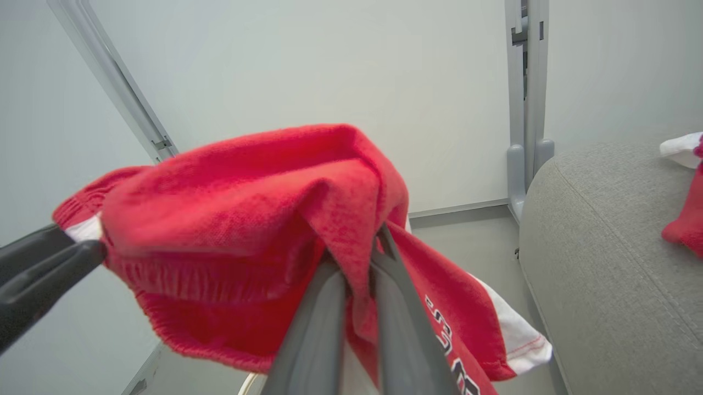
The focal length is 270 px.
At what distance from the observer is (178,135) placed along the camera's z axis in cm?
80.1

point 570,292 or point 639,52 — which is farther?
point 639,52

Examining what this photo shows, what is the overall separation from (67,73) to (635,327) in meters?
1.006

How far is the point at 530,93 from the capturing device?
0.593 m

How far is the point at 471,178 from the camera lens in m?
0.720

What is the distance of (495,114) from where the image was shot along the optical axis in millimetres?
628

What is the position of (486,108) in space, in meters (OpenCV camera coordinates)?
(0.314, -0.205, 0.625)

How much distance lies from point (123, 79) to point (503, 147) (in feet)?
3.262

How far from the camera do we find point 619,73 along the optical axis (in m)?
0.535

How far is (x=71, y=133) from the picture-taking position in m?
0.554

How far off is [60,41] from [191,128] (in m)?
0.324

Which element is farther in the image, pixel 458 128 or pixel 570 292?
pixel 458 128

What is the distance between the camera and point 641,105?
0.555 m

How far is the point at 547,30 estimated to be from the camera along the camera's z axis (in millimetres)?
526

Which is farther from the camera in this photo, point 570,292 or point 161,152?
point 161,152

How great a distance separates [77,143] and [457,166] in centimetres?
89.0

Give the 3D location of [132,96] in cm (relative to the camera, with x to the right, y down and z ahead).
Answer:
(-58.9, -26.9, 70.4)
